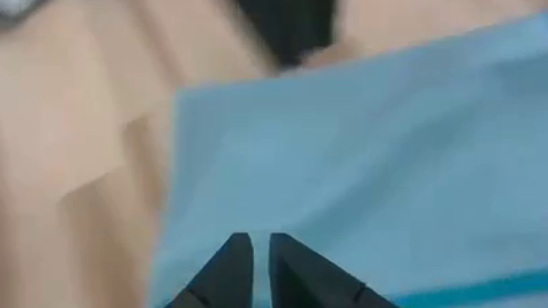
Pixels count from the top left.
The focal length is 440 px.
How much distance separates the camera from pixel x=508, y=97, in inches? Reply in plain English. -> Pixel x=508, y=97 appears at a camera distance of 8.5 in.
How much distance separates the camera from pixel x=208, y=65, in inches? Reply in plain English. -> Pixel x=208, y=65 appears at a camera distance of 9.9 in.
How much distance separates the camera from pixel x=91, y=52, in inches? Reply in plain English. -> Pixel x=91, y=52 appears at a camera distance of 10.7 in.
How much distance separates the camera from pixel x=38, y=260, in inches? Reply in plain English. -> Pixel x=38, y=260 appears at a camera distance of 7.9 in.
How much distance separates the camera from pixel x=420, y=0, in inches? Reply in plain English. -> Pixel x=420, y=0 appears at a camera distance of 10.0 in.
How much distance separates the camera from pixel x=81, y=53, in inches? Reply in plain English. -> Pixel x=81, y=53 appears at a camera distance of 10.7 in.
